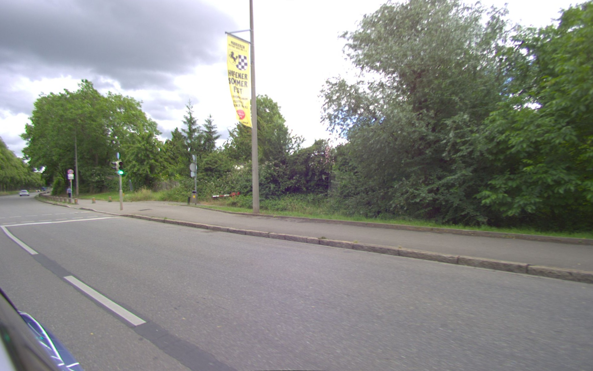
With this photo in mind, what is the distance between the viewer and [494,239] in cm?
710

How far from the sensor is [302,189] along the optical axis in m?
24.9

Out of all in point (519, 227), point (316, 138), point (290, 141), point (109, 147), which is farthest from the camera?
point (109, 147)

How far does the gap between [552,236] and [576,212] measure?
206 centimetres

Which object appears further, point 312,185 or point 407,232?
point 312,185

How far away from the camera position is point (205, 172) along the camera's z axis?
28.9 metres

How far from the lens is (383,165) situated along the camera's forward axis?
13.2 metres

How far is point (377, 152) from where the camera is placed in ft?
38.1

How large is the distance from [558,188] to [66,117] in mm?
48966

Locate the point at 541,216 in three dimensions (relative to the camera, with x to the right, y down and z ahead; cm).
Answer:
(764, 97, 944)

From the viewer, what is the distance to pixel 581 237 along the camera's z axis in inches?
265

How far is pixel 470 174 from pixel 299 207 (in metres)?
14.6

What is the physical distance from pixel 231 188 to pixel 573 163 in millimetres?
23600

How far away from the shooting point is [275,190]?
24.8 m

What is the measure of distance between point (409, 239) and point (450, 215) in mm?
3977

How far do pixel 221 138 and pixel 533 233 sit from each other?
27509 millimetres

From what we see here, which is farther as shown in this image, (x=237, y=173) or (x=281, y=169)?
(x=237, y=173)

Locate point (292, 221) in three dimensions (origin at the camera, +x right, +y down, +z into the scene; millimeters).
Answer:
(36, 1330, 11350)

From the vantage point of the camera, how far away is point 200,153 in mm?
31290

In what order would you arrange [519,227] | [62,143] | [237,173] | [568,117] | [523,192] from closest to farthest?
[568,117] < [523,192] < [519,227] < [237,173] < [62,143]

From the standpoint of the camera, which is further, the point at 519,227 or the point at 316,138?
the point at 316,138

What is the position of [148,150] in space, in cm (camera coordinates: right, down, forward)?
(-1709, -398, 3673)

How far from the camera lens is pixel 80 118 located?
1619 inches
